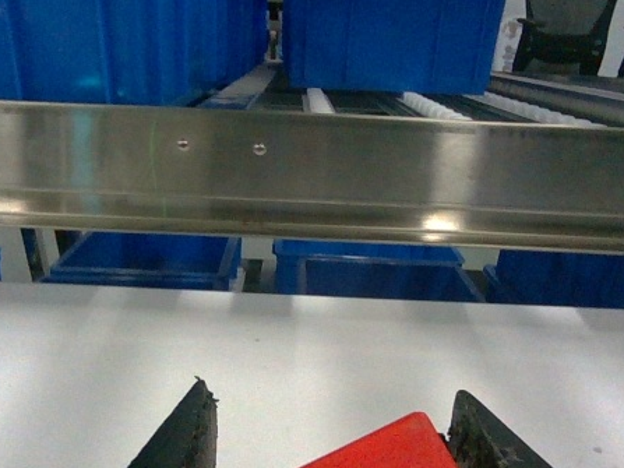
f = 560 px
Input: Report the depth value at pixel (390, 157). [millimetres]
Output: 428 mm
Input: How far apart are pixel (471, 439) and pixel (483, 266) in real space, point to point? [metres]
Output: 1.104 m
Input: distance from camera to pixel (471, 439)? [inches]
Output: 3.2 in
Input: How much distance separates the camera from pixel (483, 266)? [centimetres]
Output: 113.7 cm
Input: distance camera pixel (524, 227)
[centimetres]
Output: 45.9 cm
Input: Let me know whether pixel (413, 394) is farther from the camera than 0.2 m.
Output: yes
